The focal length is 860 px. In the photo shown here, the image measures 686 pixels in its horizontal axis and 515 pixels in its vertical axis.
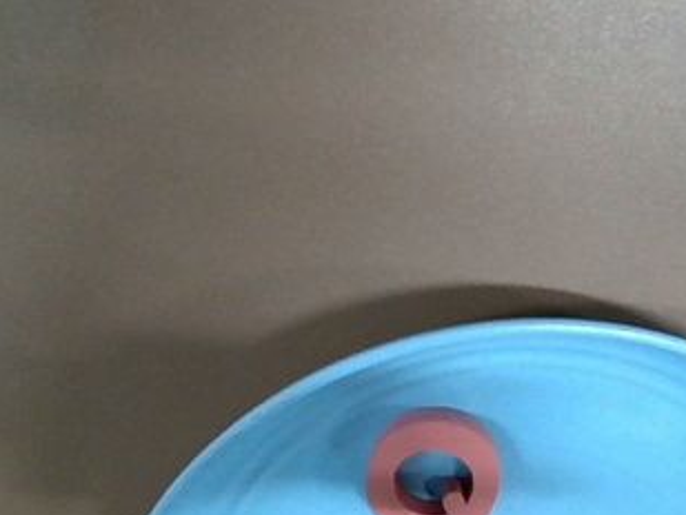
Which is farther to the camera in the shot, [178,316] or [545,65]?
[178,316]

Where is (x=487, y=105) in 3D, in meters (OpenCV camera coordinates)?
(0.031, -0.032, 0.181)

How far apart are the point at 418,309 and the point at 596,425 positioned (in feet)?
0.16

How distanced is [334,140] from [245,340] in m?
0.05

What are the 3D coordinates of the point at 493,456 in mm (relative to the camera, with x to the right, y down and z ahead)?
(35, 45, 193)

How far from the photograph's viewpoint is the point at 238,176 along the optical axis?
0.19 m

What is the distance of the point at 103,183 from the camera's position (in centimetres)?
19.0

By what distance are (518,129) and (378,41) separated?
0.04m

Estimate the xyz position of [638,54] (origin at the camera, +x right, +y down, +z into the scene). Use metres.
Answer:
(0.062, -0.043, 0.176)

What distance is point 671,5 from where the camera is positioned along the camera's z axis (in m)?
0.17

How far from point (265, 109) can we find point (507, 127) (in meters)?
0.05

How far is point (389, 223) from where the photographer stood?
189mm

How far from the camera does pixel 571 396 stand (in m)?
0.19

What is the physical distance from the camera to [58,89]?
185 millimetres

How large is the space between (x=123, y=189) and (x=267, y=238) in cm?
3.2

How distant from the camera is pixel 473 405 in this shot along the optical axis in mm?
194

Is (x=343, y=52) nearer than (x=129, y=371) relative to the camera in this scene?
Yes

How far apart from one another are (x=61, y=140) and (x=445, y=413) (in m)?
0.10

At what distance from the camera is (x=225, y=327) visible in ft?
0.65

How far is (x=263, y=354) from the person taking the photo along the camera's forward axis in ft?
0.66
